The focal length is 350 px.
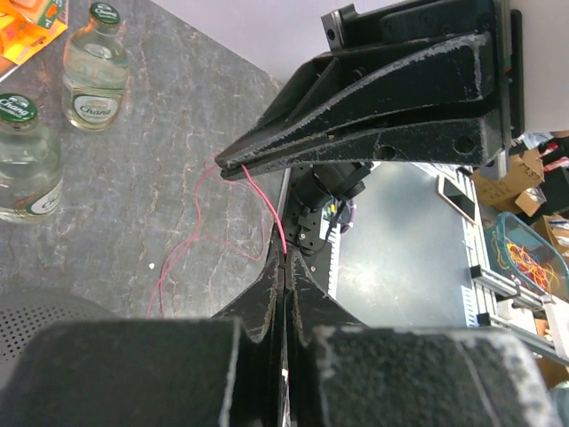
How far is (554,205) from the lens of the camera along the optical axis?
2.742 meters

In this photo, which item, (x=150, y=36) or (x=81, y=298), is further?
(x=150, y=36)

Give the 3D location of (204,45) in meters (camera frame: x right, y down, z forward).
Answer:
(-0.161, -0.315, 0.647)

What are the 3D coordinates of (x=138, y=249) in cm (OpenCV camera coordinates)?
(-18.8, 4.4, 43.0)

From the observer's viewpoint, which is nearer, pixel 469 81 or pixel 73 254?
pixel 469 81

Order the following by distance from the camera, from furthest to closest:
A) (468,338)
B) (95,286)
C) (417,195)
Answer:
(417,195)
(95,286)
(468,338)

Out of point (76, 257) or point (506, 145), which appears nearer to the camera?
point (506, 145)

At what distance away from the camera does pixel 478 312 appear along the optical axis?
2.478 ft

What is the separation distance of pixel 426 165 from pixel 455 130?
81.8cm

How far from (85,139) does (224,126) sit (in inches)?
8.42

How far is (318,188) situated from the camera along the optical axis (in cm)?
55.6

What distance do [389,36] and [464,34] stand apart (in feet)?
0.121

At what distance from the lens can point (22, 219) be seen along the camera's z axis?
0.355m

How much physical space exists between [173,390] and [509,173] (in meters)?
2.930

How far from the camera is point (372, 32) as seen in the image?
0.175 m

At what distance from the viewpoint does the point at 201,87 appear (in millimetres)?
598

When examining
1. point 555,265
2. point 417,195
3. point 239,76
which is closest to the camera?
point 239,76

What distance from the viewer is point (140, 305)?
40.5cm

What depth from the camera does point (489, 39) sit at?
11.7cm

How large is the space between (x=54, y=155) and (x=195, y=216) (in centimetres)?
20.7

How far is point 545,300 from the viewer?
0.870 m

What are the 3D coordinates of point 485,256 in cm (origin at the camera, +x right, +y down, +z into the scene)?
(49.3, 10.6, 87.1)
